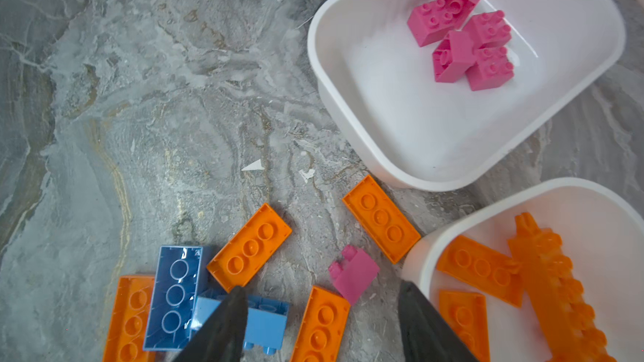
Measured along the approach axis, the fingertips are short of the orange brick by 2 inches.
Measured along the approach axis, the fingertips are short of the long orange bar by 2 inches.
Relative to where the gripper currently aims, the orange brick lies 0 inches to the right and 4 inches down.
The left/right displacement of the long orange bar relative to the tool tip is 7 inches to the right.
